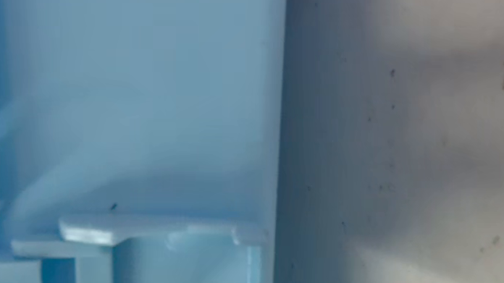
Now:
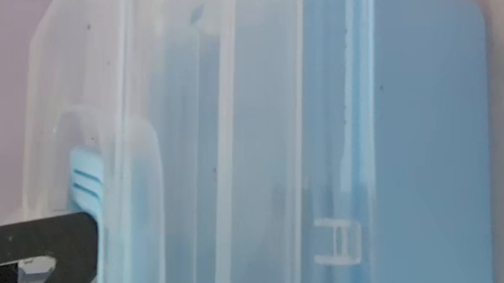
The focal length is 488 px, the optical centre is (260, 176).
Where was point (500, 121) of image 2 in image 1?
[415, 12]
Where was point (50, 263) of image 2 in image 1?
moved
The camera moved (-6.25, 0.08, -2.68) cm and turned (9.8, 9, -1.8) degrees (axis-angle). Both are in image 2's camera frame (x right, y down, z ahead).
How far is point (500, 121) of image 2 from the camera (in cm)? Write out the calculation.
In image 1: (415, 12)
Lens distortion: small, but non-square pixels can throw off triangulation
Depth ≈ 17.1 cm
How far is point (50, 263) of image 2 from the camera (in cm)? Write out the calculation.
In image 1: it moved, so can't triangulate
Depth ≈ 16.6 cm
